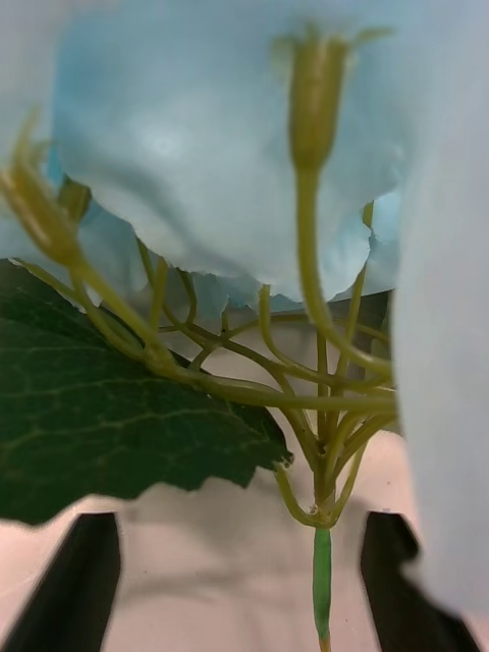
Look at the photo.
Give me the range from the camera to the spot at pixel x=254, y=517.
11.9 cm
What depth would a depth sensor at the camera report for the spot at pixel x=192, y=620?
12.5 cm
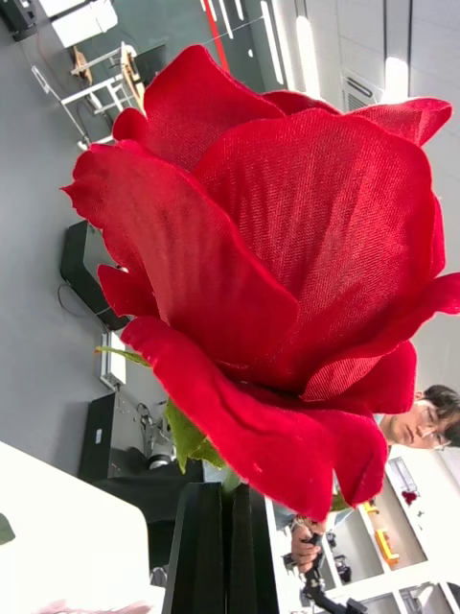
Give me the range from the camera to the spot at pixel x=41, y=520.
60.5 cm
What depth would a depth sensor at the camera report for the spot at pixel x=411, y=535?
468.6 cm
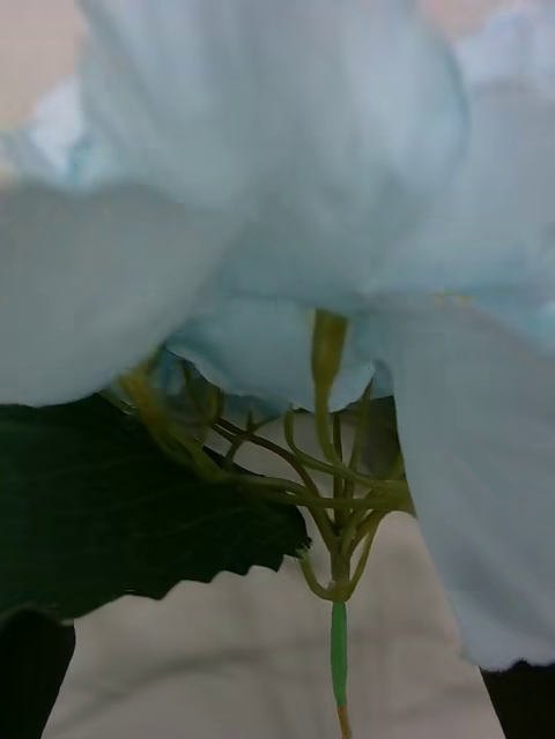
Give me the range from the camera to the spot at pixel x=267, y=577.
14.1 cm
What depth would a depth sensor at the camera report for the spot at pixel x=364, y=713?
15.4 cm
